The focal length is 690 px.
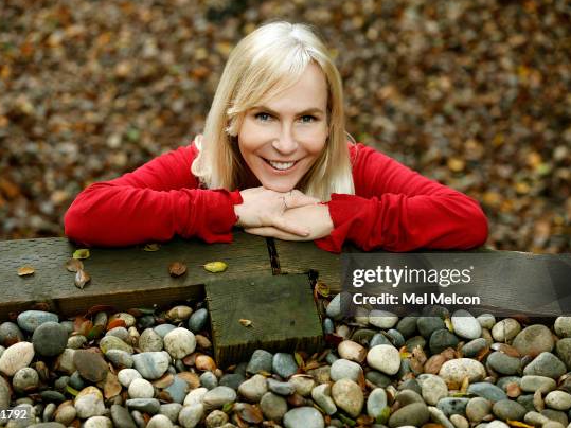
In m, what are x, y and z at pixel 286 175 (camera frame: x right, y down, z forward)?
(0.00, -0.15, 2.61)

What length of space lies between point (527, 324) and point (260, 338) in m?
0.96

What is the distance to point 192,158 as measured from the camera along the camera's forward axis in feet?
9.65

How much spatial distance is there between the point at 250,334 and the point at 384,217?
0.71 m

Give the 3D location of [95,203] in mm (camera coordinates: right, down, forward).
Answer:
(-681, -36, 2469)

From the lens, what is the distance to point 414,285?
97.6 inches

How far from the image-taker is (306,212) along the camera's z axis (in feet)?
8.56

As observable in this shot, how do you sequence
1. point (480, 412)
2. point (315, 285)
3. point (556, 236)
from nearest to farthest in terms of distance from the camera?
1. point (480, 412)
2. point (315, 285)
3. point (556, 236)

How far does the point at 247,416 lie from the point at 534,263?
1.28 metres

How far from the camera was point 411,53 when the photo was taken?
5617mm

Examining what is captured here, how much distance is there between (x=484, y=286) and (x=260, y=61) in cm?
114

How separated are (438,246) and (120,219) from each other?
1.18 m

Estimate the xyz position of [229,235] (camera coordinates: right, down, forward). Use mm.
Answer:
(-213, 82, 2606)

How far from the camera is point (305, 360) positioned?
2235 mm

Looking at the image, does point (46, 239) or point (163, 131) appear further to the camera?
point (163, 131)

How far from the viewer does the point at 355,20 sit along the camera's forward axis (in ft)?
19.4

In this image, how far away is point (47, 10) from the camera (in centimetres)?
589

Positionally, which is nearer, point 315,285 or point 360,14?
point 315,285

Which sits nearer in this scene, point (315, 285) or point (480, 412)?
point (480, 412)

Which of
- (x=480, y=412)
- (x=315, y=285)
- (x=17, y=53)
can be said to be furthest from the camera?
(x=17, y=53)

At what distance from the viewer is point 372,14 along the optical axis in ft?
19.4

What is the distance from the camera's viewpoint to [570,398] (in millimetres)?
2062

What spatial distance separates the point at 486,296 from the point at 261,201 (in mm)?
890
